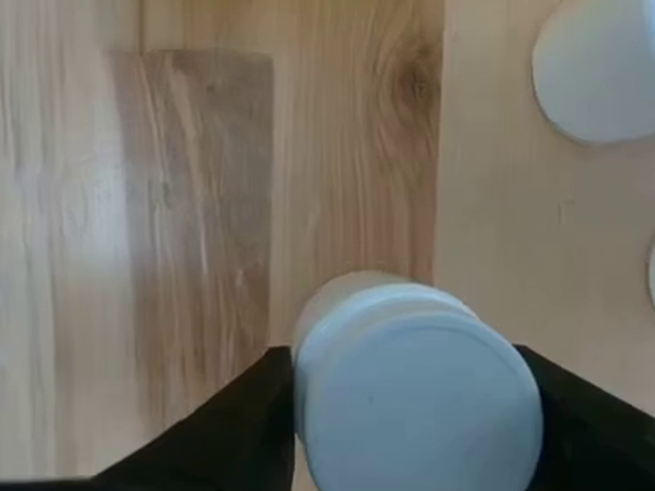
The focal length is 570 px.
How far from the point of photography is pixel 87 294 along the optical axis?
0.476 feet

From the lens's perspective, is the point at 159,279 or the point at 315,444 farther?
the point at 159,279

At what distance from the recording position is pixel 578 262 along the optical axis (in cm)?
15.8

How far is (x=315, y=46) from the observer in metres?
0.149

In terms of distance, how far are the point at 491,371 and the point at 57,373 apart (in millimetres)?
113

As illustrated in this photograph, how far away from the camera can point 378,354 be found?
0.082 m

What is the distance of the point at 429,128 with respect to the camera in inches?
6.01

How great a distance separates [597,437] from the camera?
67 millimetres

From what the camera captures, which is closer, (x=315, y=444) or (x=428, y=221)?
(x=315, y=444)

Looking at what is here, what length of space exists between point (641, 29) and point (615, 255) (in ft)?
0.232

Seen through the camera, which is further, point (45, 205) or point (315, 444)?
point (45, 205)

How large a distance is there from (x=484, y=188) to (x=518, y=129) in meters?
0.018

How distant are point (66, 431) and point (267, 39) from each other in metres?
0.112

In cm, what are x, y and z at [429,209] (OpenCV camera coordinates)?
(2.8, -1.0, 15.3)

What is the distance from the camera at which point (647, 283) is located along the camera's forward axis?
0.525 ft

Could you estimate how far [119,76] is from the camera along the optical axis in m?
0.145

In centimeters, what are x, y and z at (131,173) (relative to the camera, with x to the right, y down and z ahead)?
(-4.9, -1.8, 14.6)

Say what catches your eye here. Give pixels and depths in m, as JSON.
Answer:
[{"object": "pill bottle", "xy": [414, 415], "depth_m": 0.081}]
